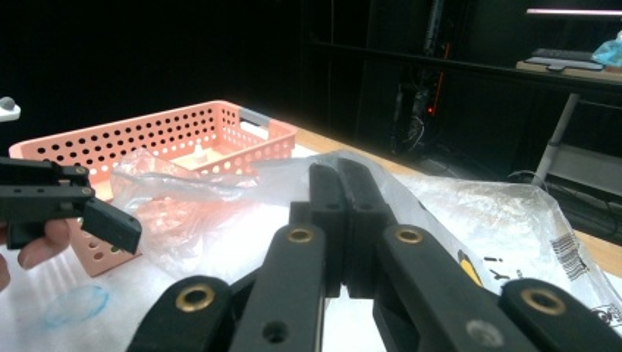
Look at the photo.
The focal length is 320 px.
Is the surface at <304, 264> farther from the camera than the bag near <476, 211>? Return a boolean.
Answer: False
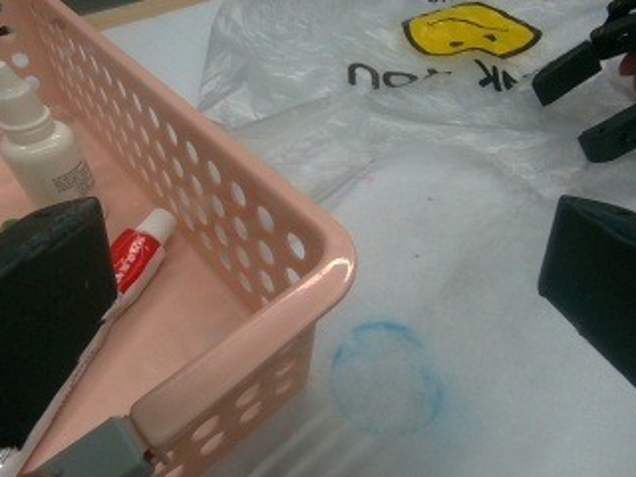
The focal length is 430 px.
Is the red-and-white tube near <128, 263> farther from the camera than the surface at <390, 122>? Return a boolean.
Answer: False
